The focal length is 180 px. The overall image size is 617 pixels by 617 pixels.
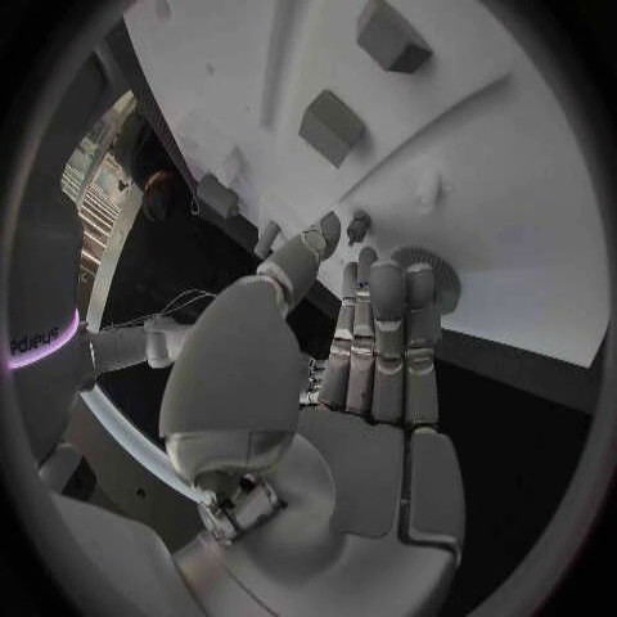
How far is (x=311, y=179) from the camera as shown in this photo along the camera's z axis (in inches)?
4.37

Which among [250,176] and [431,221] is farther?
[250,176]

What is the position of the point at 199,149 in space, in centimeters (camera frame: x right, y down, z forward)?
(-10.7, -12.4, 12.0)

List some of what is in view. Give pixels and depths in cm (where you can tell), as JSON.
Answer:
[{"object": "grey block", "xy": [333, 126], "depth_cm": 5.2}, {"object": "small peg", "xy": [359, 228], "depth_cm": 11.3}, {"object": "board", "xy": [514, 167]}]

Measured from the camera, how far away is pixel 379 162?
2.64 inches

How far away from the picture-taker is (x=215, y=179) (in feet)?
0.647

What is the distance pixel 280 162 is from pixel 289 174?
0.035ft

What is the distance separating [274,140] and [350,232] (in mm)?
77

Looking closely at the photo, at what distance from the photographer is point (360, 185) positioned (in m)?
0.095

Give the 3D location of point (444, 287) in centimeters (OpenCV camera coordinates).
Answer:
(9.1, -1.2, 9.7)

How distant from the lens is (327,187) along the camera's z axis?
0.355 ft

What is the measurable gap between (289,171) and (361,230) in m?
0.067

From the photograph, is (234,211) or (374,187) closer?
(374,187)

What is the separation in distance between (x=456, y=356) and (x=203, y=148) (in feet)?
1.200

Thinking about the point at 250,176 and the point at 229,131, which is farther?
the point at 250,176

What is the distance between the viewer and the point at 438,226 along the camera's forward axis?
7.8 centimetres

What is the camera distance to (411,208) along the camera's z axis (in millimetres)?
83

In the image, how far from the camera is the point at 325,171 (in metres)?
0.095
